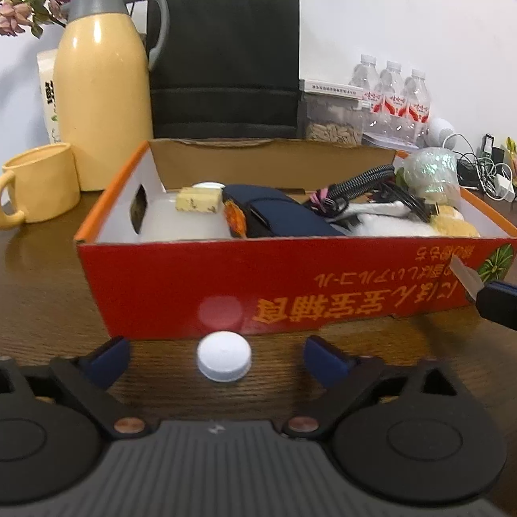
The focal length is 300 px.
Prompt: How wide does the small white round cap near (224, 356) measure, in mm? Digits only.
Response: 30

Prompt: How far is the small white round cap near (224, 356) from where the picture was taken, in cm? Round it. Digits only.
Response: 15

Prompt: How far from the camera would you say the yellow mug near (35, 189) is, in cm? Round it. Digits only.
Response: 29

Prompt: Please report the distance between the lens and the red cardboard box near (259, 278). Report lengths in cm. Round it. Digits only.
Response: 14

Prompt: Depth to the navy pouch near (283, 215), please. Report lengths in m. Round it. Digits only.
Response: 0.21

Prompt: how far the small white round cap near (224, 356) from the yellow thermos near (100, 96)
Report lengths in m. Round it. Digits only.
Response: 0.34

